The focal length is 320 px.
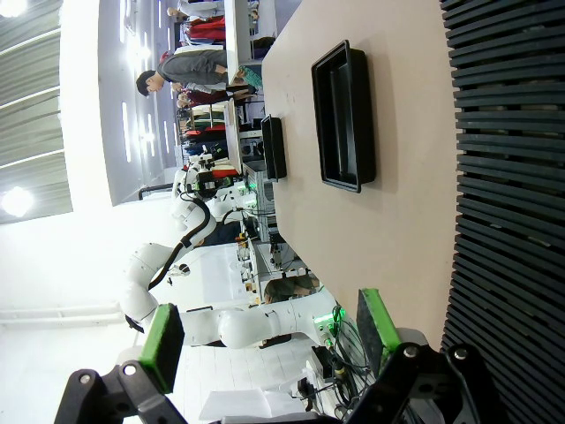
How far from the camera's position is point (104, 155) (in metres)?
3.90

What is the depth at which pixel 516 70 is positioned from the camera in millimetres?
143

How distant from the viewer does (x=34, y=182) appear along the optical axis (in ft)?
12.19

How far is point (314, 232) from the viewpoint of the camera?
69.4 centimetres

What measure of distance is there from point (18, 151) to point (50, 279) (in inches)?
79.76

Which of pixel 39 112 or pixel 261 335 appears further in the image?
pixel 39 112

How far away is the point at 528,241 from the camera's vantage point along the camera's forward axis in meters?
0.16

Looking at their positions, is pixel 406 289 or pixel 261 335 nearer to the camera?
pixel 406 289

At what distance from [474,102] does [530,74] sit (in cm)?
5.4

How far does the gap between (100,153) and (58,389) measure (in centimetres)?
319.5

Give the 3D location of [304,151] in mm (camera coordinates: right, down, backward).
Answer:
(41, -149, -684)

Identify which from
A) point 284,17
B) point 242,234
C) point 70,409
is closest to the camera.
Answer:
point 70,409

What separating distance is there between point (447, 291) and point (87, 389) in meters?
0.30

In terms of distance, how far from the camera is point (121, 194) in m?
4.48

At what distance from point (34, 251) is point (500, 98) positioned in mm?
5387

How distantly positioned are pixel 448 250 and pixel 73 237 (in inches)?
192.15

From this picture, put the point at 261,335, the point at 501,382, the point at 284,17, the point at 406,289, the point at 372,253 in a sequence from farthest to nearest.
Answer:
1. the point at 284,17
2. the point at 261,335
3. the point at 372,253
4. the point at 406,289
5. the point at 501,382

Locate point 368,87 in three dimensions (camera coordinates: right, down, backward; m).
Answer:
(0.102, -0.163, -0.361)

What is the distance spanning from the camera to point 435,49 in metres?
0.23

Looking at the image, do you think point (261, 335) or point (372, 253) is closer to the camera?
point (372, 253)

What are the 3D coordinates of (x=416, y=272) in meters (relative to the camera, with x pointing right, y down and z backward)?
(0.144, 0.058, -0.330)

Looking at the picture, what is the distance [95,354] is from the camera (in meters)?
3.59

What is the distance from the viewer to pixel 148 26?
6.08m
